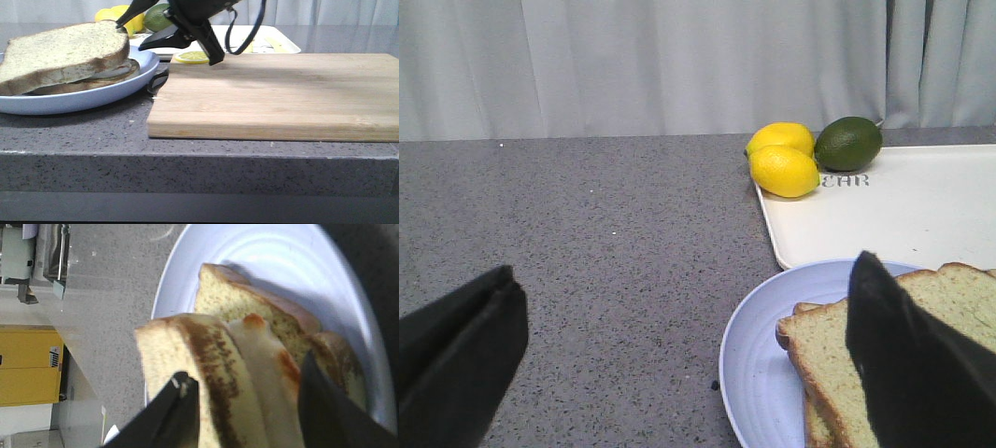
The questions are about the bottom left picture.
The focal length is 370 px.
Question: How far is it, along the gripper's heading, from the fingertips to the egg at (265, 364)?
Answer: approx. 36 millimetres

